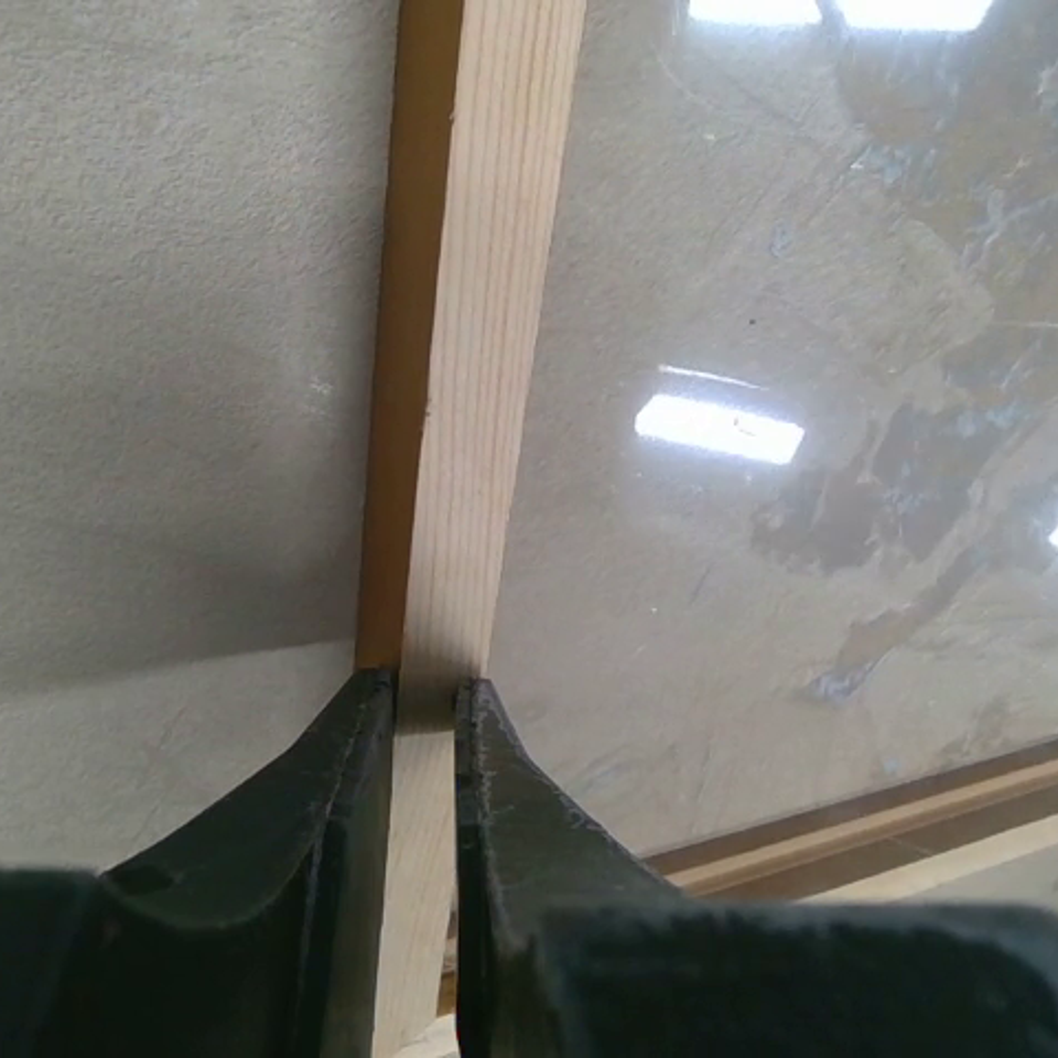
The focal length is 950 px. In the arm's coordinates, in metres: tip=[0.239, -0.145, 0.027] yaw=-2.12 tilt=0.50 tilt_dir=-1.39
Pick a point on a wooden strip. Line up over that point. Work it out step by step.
Wooden strip: pixel (483, 49)
Where the gripper would land: (389, 632)
Offset right in the image ≈ 0.011 m
Offset up in the image ≈ 0.089 m
Image right, in the arm's axes = (cos(yaw), sin(yaw)) = (cos(-2.12), sin(-2.12)) = (-0.522, -0.853)
Image up, in the arm's axes = (-sin(yaw), cos(yaw)) = (0.853, -0.522)
Move = offset right · image right + offset up · image up = 0.011 · (-0.522, -0.853) + 0.089 · (0.853, -0.522) = (0.070, -0.056) m
New position = tip + move = (0.239, -0.145) + (0.070, -0.056) = (0.309, -0.201) m
Distance to move = √(0.070² + (-0.056)²) = 0.090 m
Lined up already (within 0.02 m)? 0.090 ≥ 0.02, so no
